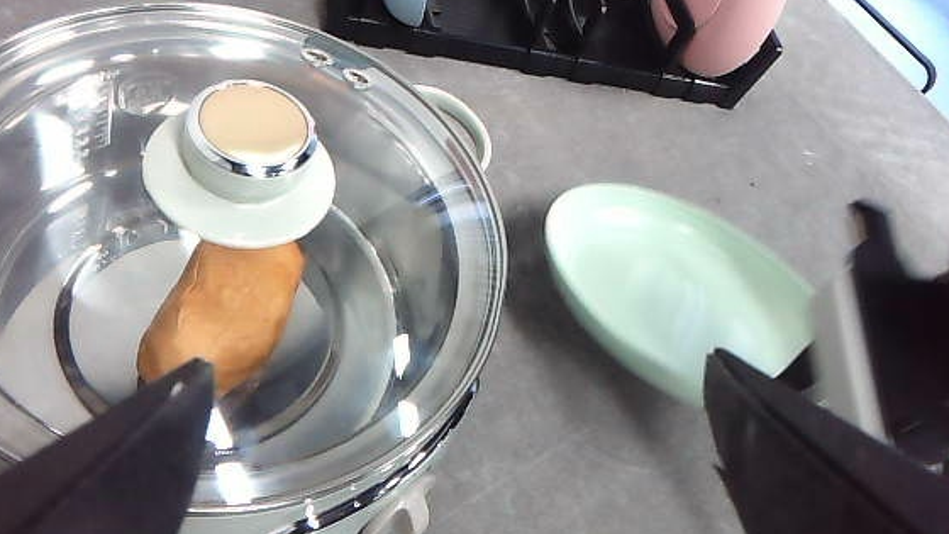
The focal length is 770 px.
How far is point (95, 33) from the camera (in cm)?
35.1
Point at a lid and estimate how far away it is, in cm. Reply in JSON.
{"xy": [48, 258], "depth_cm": 37.3}
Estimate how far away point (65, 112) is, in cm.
35.3
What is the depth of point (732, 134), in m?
0.74
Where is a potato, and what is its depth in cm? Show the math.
Position in the image: (224, 312)
Endpoints: (177, 285), (275, 345)
Size in the image = √((275 − 177)² + (345 − 285)²) = 115 px
Actual size ≈ 5.0 cm
Depth = focal length × actual size / size in the image = 770 × 5.0 / 115 = 33.5 cm
